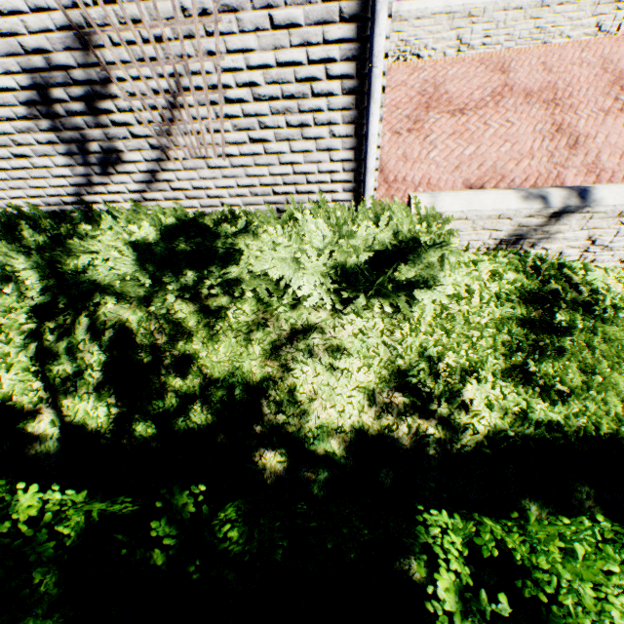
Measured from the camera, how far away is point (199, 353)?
11.6 ft

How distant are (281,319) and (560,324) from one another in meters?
3.15

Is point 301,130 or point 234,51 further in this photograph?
point 301,130

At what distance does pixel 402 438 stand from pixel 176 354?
2643mm

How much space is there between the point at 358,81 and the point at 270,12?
800 millimetres

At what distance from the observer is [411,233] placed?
310cm

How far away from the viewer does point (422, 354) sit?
334 centimetres

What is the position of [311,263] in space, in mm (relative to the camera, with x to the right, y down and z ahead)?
(-5, -491, 3174)

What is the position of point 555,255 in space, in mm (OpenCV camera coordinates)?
(3049, -703, 3910)

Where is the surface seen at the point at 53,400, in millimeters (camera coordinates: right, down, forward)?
(-2852, 972, 3438)

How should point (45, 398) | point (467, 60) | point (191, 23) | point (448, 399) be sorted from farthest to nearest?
point (467, 60) > point (45, 398) > point (448, 399) > point (191, 23)

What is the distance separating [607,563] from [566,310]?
2.72 meters

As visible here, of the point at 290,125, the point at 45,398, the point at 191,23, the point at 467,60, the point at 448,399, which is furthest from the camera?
the point at 467,60

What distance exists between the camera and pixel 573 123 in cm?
499

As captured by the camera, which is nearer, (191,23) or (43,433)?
(191,23)

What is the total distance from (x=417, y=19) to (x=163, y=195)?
6084mm

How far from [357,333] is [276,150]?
80.9 inches

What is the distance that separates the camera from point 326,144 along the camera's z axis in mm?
3014

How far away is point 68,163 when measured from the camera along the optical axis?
10.9ft

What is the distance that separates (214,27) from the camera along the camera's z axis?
2.35 m

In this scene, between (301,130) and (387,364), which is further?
(387,364)

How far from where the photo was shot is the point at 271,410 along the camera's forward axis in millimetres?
3367

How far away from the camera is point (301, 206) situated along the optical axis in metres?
3.54
